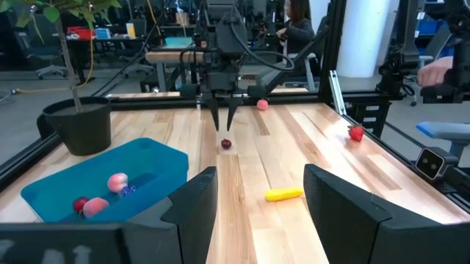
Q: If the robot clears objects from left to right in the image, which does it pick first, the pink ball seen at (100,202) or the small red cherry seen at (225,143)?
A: the pink ball
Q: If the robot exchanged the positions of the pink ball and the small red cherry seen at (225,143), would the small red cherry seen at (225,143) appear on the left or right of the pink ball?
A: left
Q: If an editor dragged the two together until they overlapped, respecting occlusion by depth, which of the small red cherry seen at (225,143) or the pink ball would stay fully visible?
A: the pink ball
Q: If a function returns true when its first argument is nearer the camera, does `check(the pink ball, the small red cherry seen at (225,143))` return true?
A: yes
